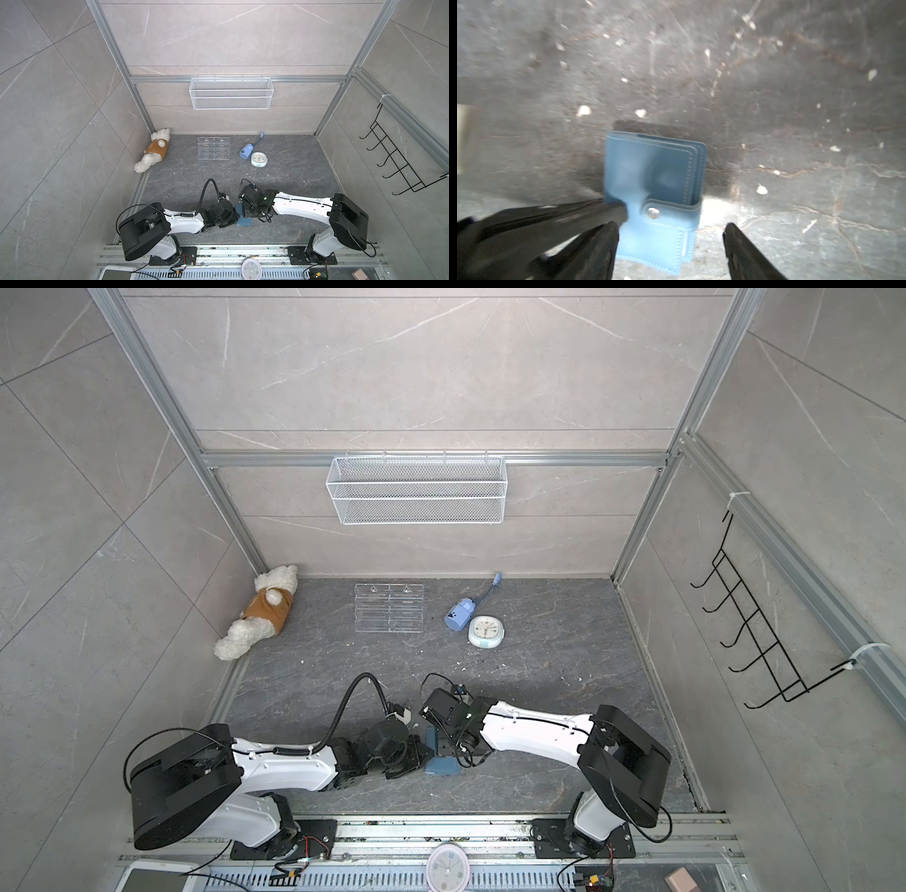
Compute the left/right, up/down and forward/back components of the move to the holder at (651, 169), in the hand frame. left: 0.6 inches, up: 0.6 inches, forward: 1.4 inches
